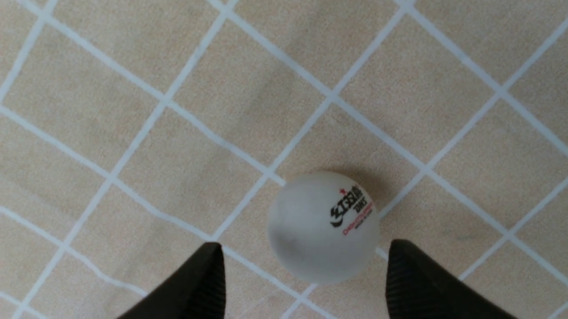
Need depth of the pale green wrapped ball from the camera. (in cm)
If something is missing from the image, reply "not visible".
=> not visible
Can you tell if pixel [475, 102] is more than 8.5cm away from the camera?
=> yes
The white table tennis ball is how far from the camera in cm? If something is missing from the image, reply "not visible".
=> Close to 13.4cm.
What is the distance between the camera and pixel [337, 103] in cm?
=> The depth is 15.7cm.
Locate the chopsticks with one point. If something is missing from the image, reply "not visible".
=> not visible
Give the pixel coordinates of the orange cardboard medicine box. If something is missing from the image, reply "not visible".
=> not visible
